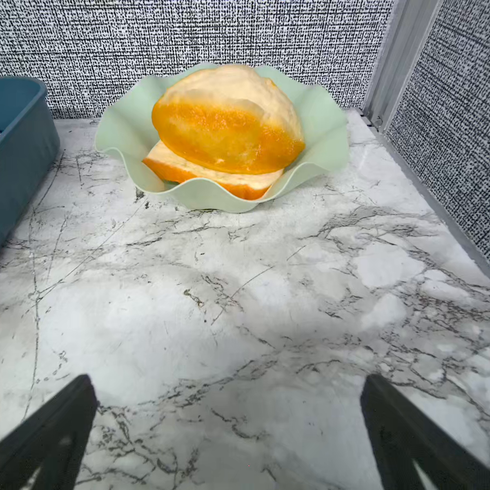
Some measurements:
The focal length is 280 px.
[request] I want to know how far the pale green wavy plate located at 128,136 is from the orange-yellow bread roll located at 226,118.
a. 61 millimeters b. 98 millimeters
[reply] b
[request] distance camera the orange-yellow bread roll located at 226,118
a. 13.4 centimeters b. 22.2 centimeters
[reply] b
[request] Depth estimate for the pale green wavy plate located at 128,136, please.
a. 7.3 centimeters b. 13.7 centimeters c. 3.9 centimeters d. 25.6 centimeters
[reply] d
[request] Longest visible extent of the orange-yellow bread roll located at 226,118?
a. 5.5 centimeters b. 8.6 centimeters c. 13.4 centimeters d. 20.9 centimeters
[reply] c
